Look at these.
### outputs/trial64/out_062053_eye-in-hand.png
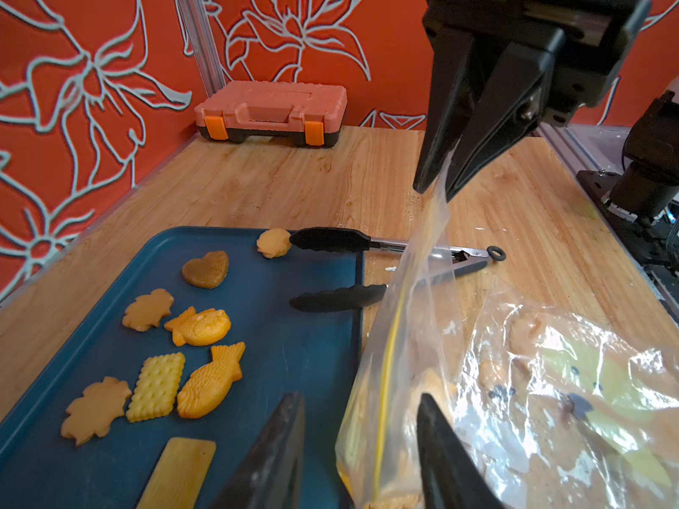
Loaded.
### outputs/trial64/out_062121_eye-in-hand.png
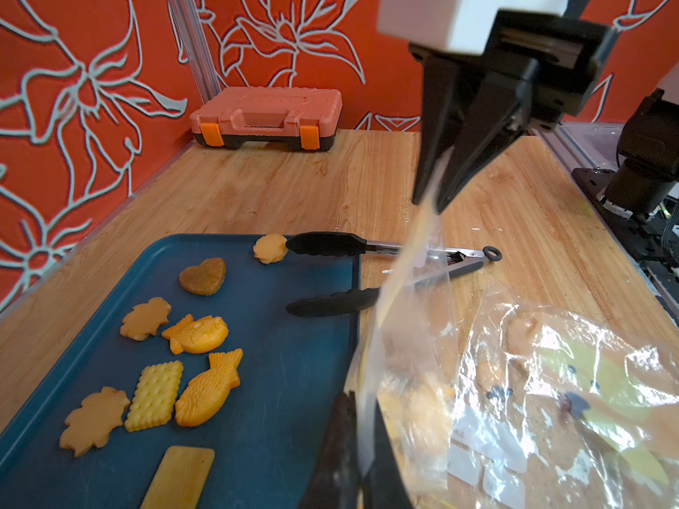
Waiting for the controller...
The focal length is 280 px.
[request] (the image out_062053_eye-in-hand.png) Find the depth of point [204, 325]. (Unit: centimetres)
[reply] Looks like 28.1 cm.
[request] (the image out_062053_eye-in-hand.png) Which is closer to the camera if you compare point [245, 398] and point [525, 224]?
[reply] Point [245, 398] is nearer.
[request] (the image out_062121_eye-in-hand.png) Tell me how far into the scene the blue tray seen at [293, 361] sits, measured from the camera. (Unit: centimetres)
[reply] Roughly 27.0 cm from the viewpoint.
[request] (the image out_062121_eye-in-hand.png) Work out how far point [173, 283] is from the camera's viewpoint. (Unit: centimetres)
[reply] Maybe 34.8 cm.
